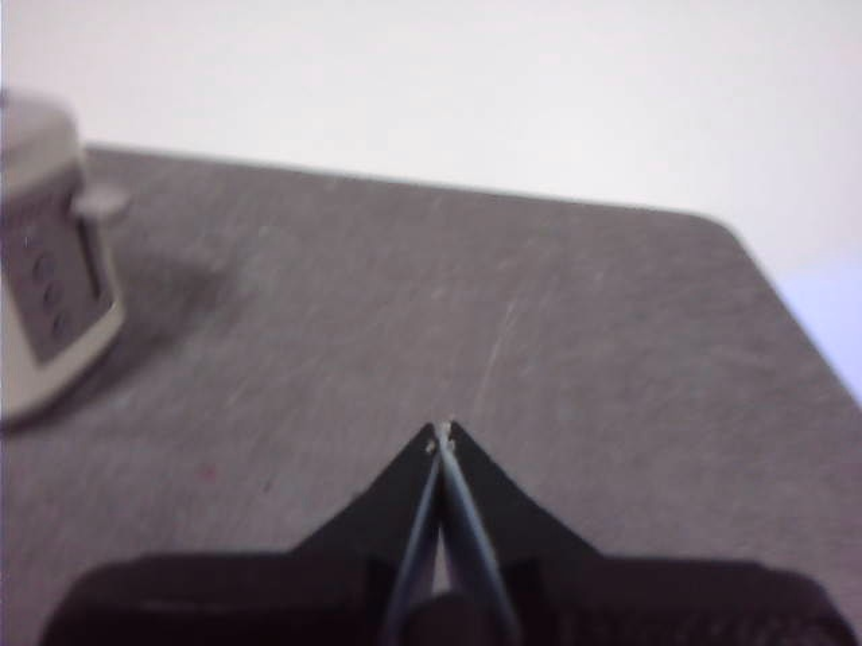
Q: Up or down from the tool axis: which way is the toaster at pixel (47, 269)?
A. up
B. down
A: B
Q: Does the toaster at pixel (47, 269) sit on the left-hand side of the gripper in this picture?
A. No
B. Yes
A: B
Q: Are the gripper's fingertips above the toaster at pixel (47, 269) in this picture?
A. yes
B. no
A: B
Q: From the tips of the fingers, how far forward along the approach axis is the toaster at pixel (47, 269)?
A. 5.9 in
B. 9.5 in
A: B
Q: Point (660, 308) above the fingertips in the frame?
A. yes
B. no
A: A
